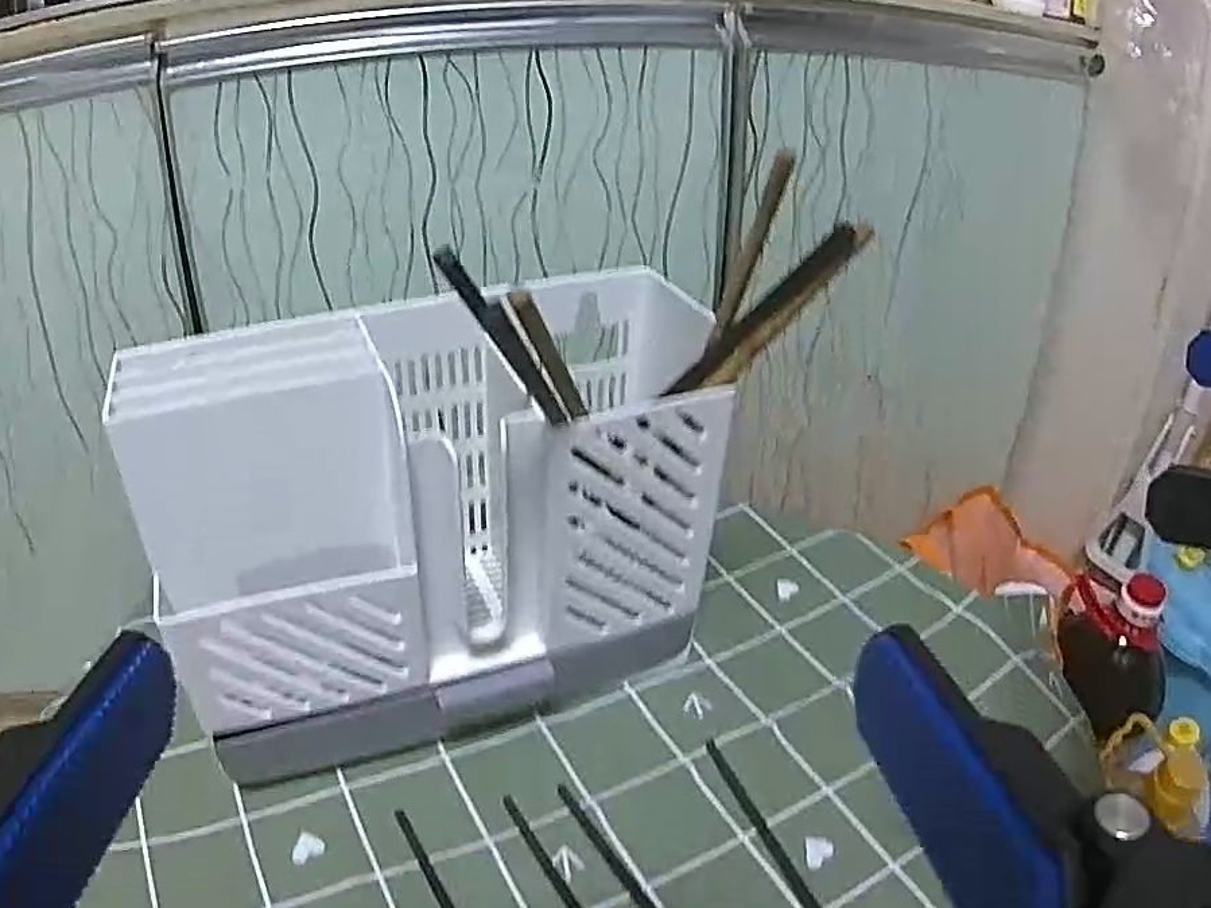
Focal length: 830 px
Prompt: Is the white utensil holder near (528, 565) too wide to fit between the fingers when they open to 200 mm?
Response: yep

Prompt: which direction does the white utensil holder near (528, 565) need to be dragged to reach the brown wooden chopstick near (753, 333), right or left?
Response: right

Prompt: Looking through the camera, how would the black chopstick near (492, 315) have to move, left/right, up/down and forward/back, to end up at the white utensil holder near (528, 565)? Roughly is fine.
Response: 13 mm to the right, 90 mm down, 102 mm forward

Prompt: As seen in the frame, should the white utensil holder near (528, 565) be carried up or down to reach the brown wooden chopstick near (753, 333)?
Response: up

